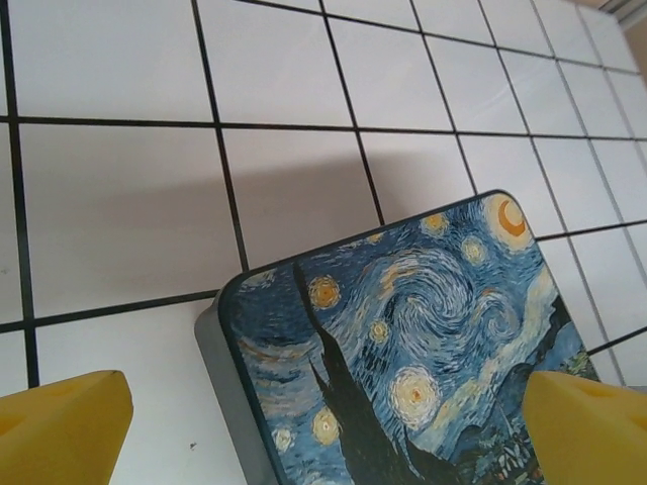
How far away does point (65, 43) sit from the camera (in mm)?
214

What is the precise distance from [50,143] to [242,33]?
0.141 meters

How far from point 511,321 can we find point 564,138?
0.305 meters

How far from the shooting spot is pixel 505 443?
0.553 feet

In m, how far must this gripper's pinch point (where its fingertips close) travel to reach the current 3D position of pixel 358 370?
0.058

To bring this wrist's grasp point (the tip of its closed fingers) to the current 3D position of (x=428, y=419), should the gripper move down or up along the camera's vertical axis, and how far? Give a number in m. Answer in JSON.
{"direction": "down", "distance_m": 0.034}

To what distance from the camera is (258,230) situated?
0.756ft

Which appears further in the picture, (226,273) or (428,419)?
(226,273)

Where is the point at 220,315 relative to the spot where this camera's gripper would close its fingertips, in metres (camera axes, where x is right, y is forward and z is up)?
(-0.035, 0.040, 0.010)

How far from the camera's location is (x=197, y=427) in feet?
0.615

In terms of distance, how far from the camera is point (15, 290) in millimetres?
173

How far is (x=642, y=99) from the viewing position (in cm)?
51.9

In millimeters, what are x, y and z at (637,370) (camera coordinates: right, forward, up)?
(276, 346, -110)

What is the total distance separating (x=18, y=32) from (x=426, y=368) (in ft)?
0.848

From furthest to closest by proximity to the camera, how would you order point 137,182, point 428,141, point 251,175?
point 428,141, point 251,175, point 137,182

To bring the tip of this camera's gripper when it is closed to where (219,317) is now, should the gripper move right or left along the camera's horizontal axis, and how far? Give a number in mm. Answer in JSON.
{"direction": "left", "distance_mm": 36}

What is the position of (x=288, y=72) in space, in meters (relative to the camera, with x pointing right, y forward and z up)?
(-0.023, 0.274, 0.119)

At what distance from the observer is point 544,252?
1.108 ft

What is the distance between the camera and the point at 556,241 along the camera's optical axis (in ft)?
1.144

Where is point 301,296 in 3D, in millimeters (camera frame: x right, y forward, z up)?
(-7, 148, -19)

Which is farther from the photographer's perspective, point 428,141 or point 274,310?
point 428,141

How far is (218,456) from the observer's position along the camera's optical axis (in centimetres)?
18.8

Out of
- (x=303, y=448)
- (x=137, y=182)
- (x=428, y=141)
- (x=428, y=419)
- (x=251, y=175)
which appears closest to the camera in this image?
(x=303, y=448)

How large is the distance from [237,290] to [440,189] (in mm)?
213

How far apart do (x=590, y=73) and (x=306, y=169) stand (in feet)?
1.407

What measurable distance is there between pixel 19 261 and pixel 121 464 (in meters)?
0.100

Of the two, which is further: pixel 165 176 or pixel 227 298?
pixel 165 176
